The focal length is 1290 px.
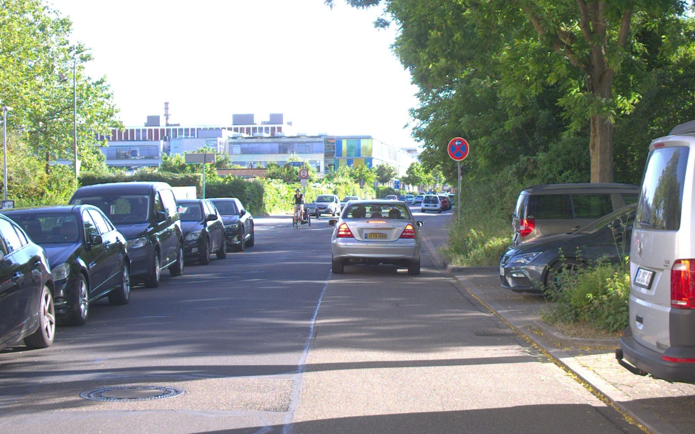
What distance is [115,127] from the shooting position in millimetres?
75397

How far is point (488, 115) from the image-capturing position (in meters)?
40.3

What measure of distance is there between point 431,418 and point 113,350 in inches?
187

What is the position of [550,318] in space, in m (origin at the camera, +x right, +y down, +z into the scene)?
(2.50, 1.24, 15.87)

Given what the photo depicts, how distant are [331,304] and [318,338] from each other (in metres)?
4.23

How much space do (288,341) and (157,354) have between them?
1783mm

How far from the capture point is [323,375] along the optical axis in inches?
434

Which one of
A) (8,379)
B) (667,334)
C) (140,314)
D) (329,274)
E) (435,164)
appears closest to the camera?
(667,334)

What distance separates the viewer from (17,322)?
11.4 meters

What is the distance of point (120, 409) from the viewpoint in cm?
921

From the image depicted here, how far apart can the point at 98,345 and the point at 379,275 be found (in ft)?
36.7

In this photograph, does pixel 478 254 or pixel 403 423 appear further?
pixel 478 254

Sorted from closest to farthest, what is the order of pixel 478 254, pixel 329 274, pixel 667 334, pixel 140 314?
pixel 667 334 < pixel 140 314 < pixel 329 274 < pixel 478 254

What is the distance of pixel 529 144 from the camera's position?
4159cm

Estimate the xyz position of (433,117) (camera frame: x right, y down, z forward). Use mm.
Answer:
(3285, -3814, 49420)

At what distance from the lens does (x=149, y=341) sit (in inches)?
533

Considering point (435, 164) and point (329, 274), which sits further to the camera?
point (435, 164)

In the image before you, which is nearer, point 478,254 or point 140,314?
point 140,314

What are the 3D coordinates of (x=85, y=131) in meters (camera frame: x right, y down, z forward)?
(-14.72, -4.78, 72.39)

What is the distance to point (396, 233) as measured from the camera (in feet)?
76.3

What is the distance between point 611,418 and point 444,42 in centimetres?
2184

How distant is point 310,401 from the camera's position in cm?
954

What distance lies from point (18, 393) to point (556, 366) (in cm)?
487
